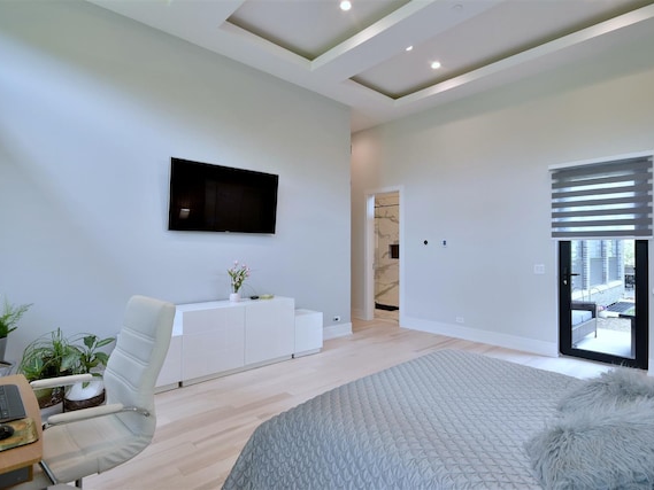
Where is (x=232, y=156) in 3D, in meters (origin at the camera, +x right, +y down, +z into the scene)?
(-1.10, -1.04, 4.16)

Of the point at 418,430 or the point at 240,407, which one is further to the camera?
the point at 240,407

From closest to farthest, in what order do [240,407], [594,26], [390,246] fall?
[240,407]
[594,26]
[390,246]

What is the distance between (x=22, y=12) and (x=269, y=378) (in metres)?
3.80

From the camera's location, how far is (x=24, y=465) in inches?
35.4

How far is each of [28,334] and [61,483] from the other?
7.42 feet

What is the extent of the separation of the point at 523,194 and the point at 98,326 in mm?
4937

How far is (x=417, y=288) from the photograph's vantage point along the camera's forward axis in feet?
18.2

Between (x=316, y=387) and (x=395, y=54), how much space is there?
3.70 metres

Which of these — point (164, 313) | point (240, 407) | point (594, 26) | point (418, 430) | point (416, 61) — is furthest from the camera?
point (416, 61)

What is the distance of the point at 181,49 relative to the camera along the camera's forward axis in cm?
374

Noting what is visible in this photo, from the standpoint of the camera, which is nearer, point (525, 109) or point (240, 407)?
point (240, 407)

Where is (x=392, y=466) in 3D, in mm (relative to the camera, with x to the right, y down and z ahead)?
(212, 713, 1128)

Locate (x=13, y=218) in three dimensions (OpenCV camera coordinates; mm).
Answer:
(-2525, -214, 2906)

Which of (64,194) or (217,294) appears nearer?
(64,194)

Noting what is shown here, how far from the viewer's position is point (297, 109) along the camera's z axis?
187 inches

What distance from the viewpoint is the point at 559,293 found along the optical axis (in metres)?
4.11

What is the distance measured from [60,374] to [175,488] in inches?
61.3

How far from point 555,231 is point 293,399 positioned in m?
3.51

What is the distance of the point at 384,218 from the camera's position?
25.3ft

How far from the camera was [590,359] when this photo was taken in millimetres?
3936

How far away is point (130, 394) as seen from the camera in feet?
5.29

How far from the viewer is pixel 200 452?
2.25 metres
